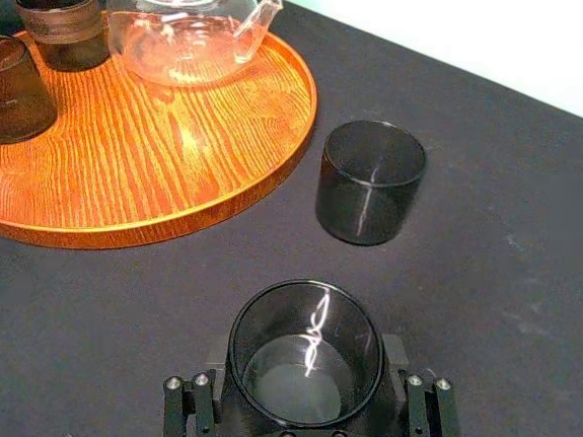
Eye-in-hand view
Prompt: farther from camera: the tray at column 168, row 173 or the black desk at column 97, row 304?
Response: the tray

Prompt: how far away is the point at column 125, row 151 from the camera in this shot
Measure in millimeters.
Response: It's about 324 mm away.

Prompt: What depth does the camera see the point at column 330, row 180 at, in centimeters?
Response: It's 25 cm away.

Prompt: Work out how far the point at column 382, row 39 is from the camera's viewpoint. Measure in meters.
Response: The depth is 0.48 m.

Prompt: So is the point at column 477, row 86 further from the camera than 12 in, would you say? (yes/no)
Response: yes

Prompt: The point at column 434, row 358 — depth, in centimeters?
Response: Depth: 22 cm.

